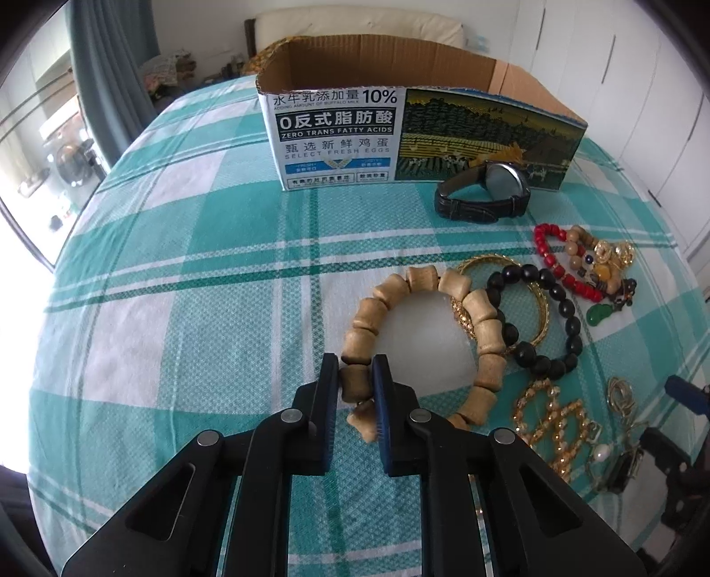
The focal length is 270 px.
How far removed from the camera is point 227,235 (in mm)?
172

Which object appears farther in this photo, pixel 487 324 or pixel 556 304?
pixel 556 304

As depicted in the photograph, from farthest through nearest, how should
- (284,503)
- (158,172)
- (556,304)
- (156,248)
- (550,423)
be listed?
(158,172) > (156,248) > (556,304) > (550,423) > (284,503)

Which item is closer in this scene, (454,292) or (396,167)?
(454,292)

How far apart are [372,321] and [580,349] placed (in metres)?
0.131

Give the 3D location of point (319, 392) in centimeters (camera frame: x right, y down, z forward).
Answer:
(-1.1, 3.3, 8.9)

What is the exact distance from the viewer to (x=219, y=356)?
0.129 meters

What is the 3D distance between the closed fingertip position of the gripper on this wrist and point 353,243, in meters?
0.076

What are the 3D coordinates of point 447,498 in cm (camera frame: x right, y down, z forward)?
(2.1, 4.5, 4.5)

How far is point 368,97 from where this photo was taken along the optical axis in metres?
0.137

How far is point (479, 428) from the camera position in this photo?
0.358 ft

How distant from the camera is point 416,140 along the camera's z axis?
0.168 metres

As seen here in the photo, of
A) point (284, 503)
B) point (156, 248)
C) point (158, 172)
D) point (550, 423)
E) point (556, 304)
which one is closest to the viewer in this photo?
point (284, 503)

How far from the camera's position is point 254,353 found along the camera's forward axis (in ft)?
0.429

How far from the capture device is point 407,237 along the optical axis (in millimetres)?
171

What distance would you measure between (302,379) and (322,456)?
64mm

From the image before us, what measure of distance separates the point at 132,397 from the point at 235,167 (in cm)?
20.6

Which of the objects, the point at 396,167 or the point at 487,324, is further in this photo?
the point at 396,167

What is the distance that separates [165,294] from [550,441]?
0.243 meters

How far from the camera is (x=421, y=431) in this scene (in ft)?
0.225

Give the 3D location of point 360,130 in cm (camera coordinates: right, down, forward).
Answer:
(0.5, -10.8, 15.8)

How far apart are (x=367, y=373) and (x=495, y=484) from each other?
7.4cm

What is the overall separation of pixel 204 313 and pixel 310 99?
5.60 inches

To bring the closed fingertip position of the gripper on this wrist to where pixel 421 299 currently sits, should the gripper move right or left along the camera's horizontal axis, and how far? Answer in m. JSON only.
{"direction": "right", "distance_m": 0.038}

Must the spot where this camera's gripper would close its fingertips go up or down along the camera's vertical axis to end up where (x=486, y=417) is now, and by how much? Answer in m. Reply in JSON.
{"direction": "down", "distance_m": 0.020}

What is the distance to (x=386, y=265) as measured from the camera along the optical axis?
0.159m

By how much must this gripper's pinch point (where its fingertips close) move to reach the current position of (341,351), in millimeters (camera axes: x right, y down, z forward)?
(-5, -7, 2)
